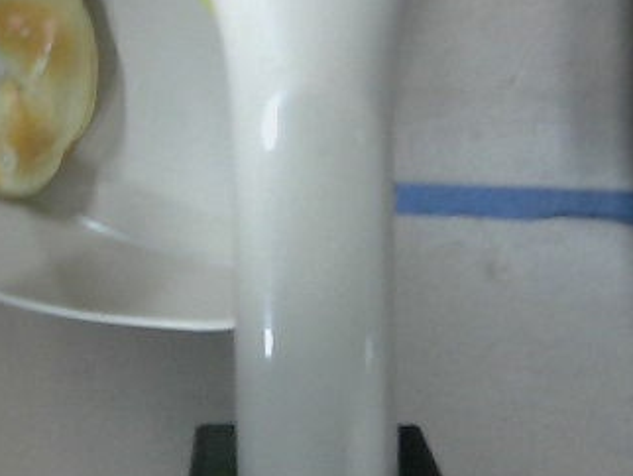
What's the range from the camera to point [582, 77]?
A: 4.7 in
B: 9.7 in
C: 20.0 in
D: 41.3 in
=> B: 9.7 in
Distance, point [557, 105] to point [521, 254]?
A: 0.9 in
B: 3.4 in
C: 0.5 in
D: 1.8 in
=> D: 1.8 in
Along the viewing direction, how far away is point [148, 162]?
A: 5.9 in
B: 12.5 in
=> B: 12.5 in
What depth does the camera see point [521, 254] at?
A: 10.6 in
B: 3.1 in
C: 5.7 in
=> A: 10.6 in
